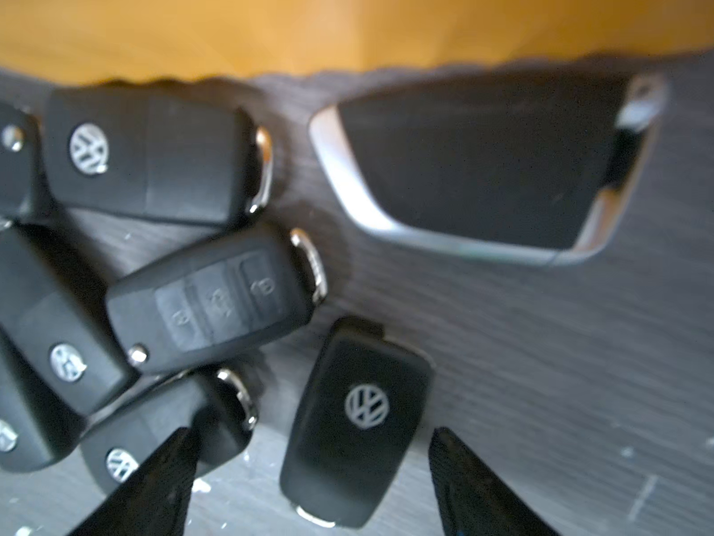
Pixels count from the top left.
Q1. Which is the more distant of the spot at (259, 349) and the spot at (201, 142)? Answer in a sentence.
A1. The farther one is the spot at (259, 349).

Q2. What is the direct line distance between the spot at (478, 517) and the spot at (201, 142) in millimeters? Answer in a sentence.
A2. It's about 108 mm.

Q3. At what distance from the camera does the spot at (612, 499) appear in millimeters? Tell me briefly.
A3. Around 103 mm.

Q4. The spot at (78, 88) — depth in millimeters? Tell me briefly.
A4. About 75 mm from the camera.

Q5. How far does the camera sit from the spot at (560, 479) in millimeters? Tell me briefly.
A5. 103 mm, roughly.

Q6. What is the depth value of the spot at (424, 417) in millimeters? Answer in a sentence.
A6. The camera is 103 mm from the spot at (424, 417).

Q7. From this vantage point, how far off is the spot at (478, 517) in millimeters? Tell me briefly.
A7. 72 mm.

